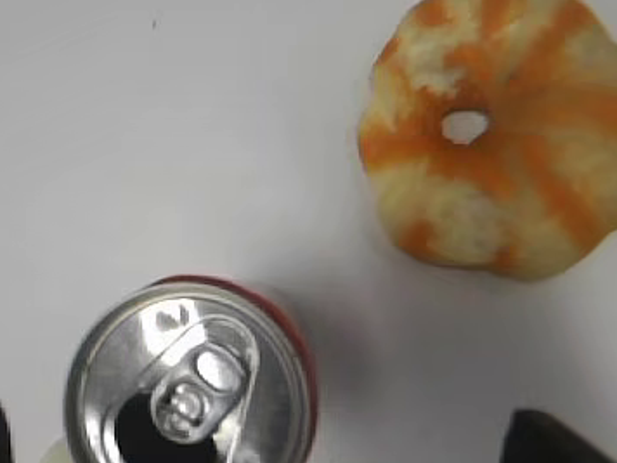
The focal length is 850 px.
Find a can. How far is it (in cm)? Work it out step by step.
Location: (191, 385)
Endpoints: (64, 407), (316, 407)
Span in pixels = 316 − 64 = 252 px
Actual span ≈ 5.5 cm
Distance = focal length × actual span / span in pixels = 850 × 5.5 / 252 = 18.6 cm
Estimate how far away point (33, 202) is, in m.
0.337
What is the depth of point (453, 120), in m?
0.326
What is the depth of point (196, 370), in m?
0.186
